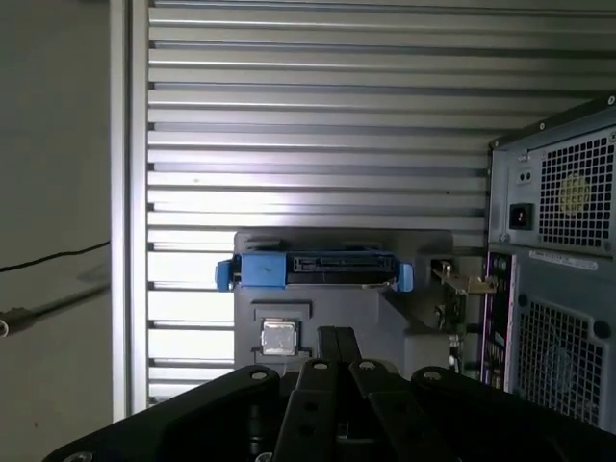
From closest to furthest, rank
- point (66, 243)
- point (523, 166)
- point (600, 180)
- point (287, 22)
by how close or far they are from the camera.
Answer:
point (600, 180), point (523, 166), point (287, 22), point (66, 243)

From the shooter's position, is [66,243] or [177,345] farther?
[66,243]

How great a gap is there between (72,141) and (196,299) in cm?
105.4

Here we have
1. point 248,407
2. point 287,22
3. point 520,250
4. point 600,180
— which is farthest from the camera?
point 287,22

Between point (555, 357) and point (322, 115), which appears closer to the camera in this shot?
point (555, 357)

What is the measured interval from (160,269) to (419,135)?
0.292 metres

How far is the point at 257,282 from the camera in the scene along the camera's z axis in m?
0.223

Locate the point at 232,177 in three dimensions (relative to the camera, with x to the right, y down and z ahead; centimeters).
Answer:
(-7.6, -5.7, 37.7)

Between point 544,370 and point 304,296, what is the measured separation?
0.681 feet

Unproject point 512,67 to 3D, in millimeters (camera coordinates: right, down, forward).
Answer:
(202, -167, 374)

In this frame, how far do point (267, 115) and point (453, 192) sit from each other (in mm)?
201

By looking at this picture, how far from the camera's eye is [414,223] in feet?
1.250

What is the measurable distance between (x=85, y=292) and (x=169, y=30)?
105.5 centimetres

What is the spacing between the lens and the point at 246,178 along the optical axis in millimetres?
377

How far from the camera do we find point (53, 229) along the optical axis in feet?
3.841

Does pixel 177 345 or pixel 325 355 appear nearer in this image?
pixel 325 355

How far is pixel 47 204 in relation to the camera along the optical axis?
3.833 ft

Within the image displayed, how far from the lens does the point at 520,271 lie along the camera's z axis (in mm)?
318

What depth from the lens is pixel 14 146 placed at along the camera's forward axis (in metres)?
1.162

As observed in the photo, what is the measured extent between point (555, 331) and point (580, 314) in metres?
0.030

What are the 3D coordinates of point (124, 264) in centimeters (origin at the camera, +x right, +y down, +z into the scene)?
(-18.4, 2.9, 37.7)

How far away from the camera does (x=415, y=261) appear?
1.224 ft

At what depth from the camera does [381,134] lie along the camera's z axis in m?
0.377
